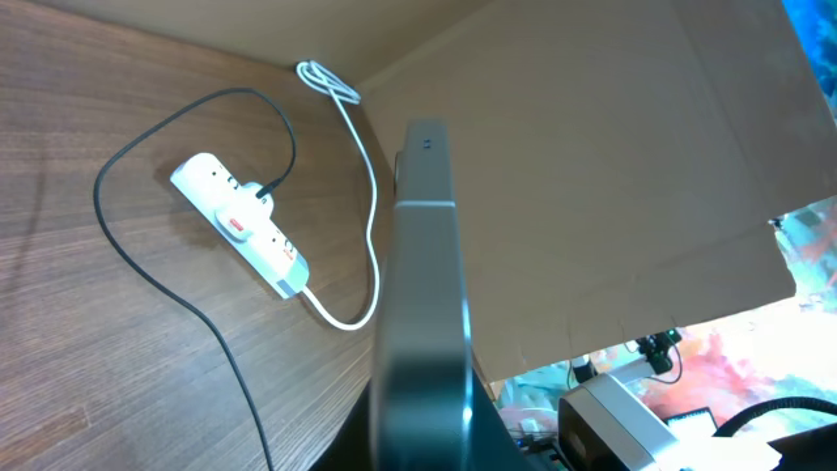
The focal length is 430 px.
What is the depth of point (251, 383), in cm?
46.6
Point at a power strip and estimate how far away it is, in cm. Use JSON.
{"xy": [237, 213], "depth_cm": 47.1}
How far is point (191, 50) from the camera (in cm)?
58.1
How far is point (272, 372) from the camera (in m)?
0.497
